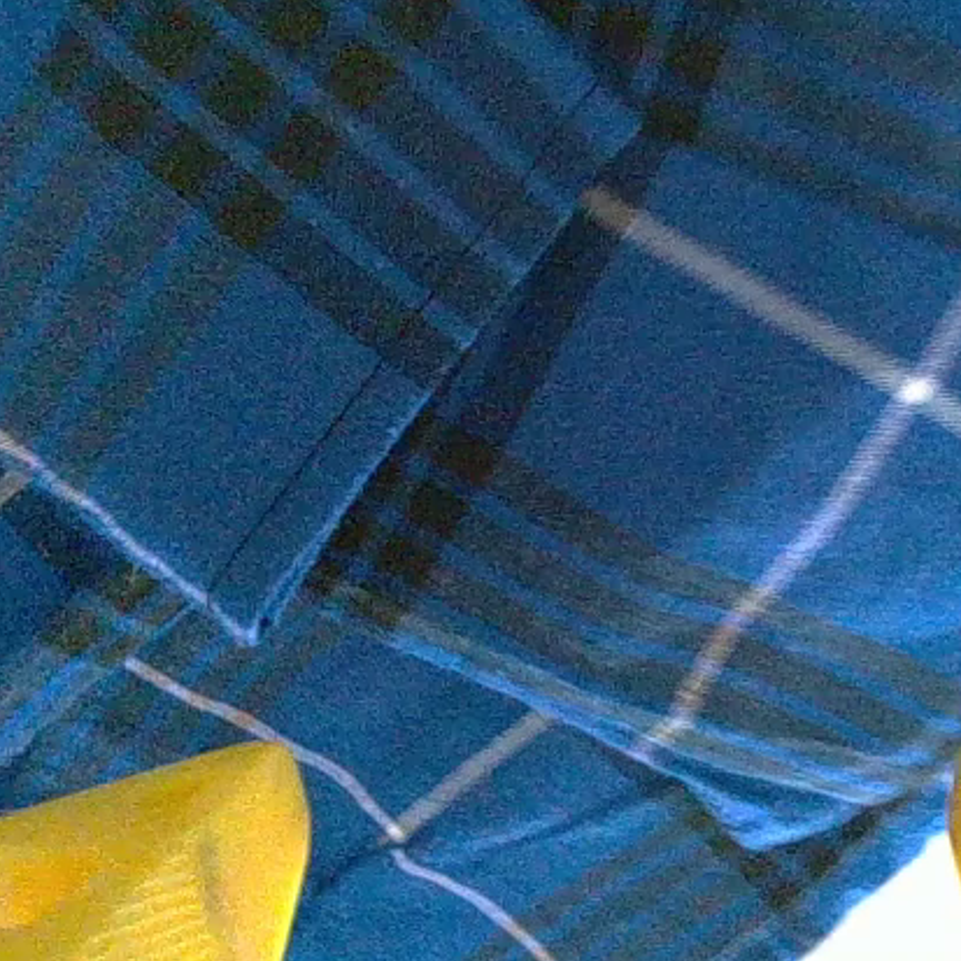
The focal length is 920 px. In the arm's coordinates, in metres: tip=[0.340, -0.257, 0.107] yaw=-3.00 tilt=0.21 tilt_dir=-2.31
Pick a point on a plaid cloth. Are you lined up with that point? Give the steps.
Plaid cloth: pixel (792, 478)
Going straight down, the gripper lands at: (574, 589)
Error right in the image ≈ 0.032 m
Error up in the image ≈ 0.017 m
Image right, in the arm's axes = (cos(yaw), sin(yaw)) = (cos(-3.00), sin(-3.00)) = (-0.990, -0.141)
Image up, in the arm's axes = (-sin(yaw), cos(yaw)) = (0.141, -0.990)
Move = error right · image right + error up · image up = 0.032 · (-0.990, -0.141) + 0.017 · (0.141, -0.990) = (-0.029, -0.021) m
Goal = tip + move = (0.340, -0.257) + (-0.029, -0.021) = (0.311, -0.278) m
Length of the move = √((-0.029)² + (-0.021)²) = 0.036 m
Lined up (within 0.02 m)? 0.036 ≥ 0.02, so no
